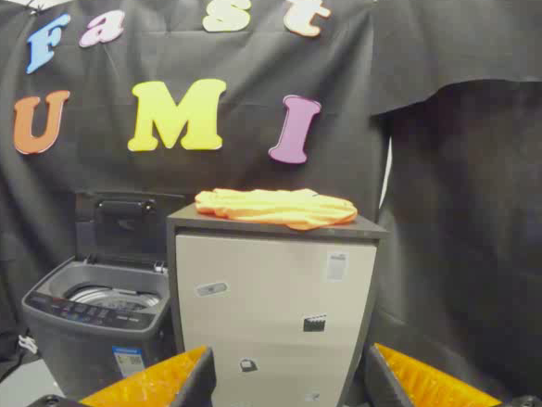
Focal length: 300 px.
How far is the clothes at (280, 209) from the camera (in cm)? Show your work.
Physical span ≈ 29.5 cm
Edge pixels: (195, 208), (357, 210)
Span in pixels = sqrt((357 - 195)^2 + (210 - 208)^2) = 162 px
Depth = focal length * physical span / span in pixels = 300 * 29.5 / 162 = 54.6 cm
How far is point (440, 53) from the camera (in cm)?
55.7
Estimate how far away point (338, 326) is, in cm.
51.8
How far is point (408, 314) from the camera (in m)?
0.92
